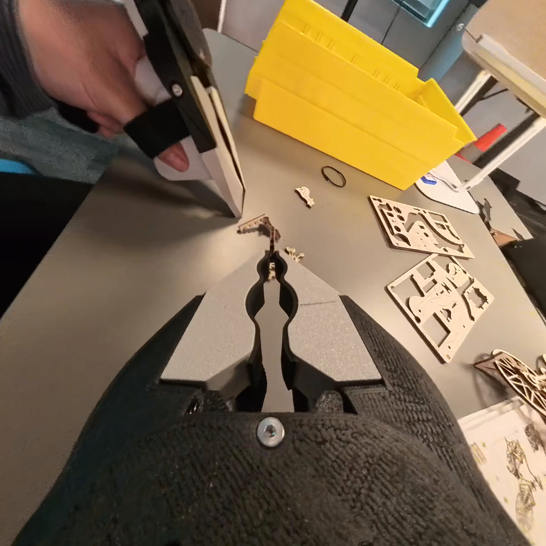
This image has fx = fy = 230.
How big is the depth gap between the yellow bin at (348,97) and the thin wooden strip at (271,241)? Round it. Answer: 4 in
How far off is the latticed wooden assembly at (514,375) from whoever took this picture? Round it. Answer: 9 in
Depth reading at the bench at (148,295)? Round it. Answer: 6 in
Compared to the spot at (167,467), how much farther from the lens is the spot at (270,115)? Round it. Answer: 10 in
Let me know the depth of the spot at (538,409). Round it. Answer: 8 in
How far is the thin wooden strip at (271,241) to the spot at (78,421)? Round it. Answer: 6 in
distance from camera to the spot at (331,270)? Round it. Answer: 9 in
